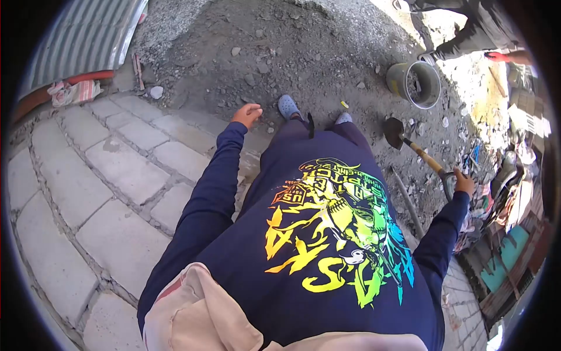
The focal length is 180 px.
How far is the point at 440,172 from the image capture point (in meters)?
0.486

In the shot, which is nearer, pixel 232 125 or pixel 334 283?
pixel 334 283

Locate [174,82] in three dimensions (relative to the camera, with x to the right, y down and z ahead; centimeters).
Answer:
(-68.1, -62.3, 87.5)

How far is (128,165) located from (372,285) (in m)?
0.729

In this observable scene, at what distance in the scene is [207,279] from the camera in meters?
0.112

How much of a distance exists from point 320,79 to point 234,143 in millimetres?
973

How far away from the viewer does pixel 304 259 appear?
0.147 meters

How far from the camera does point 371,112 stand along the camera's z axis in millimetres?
1156

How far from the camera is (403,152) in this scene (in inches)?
51.56

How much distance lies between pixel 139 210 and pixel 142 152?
301 millimetres

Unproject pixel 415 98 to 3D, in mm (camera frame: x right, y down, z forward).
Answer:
(911, -550, 876)

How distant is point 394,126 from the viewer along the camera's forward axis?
1.074m

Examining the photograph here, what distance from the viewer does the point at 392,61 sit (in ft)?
2.840

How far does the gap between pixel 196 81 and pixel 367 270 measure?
1.344 meters

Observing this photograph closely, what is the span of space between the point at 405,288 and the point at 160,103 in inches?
52.89

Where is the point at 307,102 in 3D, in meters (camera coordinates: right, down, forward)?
(0.189, -0.563, 1.217)

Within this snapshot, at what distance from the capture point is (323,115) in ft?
4.068

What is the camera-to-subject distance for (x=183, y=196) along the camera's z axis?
0.512m

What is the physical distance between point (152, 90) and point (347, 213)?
1.284 m
